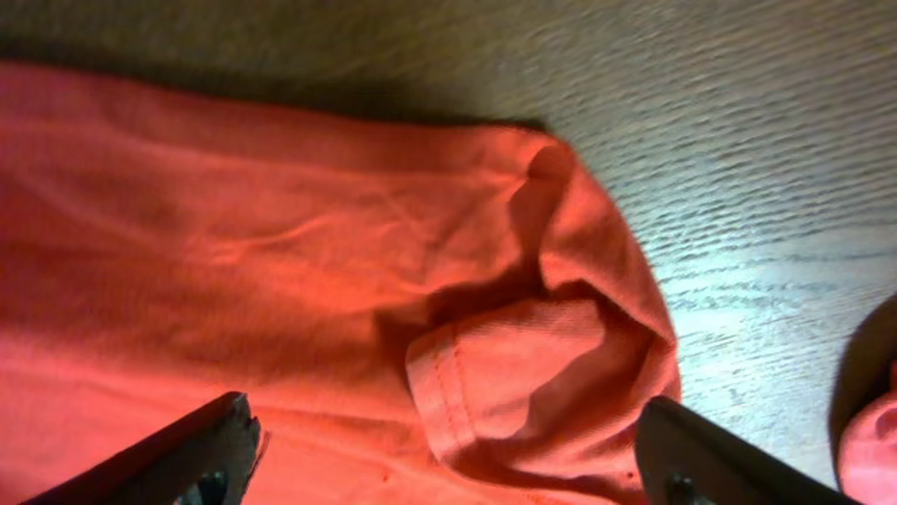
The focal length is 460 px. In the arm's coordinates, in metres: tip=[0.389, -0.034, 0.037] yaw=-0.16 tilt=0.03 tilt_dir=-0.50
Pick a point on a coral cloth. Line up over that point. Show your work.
Coral cloth: at (381, 274)
Where the gripper would land: (441, 319)
Gap right in the picture ≈ -0.017 m
Gap up in the picture ≈ 0.010 m
Picture right, in the arm's axes = (cos(yaw), sin(yaw)) = (cos(-0.16), sin(-0.16)) = (0.987, -0.159)
Picture up, in the arm's axes = (-sin(yaw), cos(yaw)) = (0.159, 0.987)
Move = gap right * picture right + gap up * picture up = -0.017 * (0.987, -0.159) + 0.010 * (0.159, 0.987) = (-0.015, 0.013) m
Goal = tip + move = (0.389, -0.034) + (-0.015, 0.013) = (0.374, -0.021) m
Length of the move = sqrt((-0.015)^2 + 0.013^2) = 0.01985 m
Already lined up (within 0.02 m)? 0.01985 < 0.02, so yes
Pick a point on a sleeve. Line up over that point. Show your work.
Sleeve: at (537, 376)
Where the gripper would land: (441, 319)
Gap right in the picture ≈ 0.028 m
Gap up in the picture ≈ -0.017 m
Picture right, in the arm's axes = (cos(yaw), sin(yaw)) = (cos(-0.16), sin(-0.16)) = (0.987, -0.159)
Picture up, in the arm's axes = (-sin(yaw), cos(yaw)) = (0.159, 0.987)
Move = gap right * picture right + gap up * picture up = 0.028 * (0.987, -0.159) + (-0.017) * (0.159, 0.987) = (0.025, -0.021) m
Goal = tip + move = (0.389, -0.034) + (0.025, -0.021) = (0.414, -0.055) m
Length of the move = sqrt(0.025^2 + (-0.021)^2) = 0.033 m
Already lined up (within 0.02 m)? 0.033 >= 0.02, so no
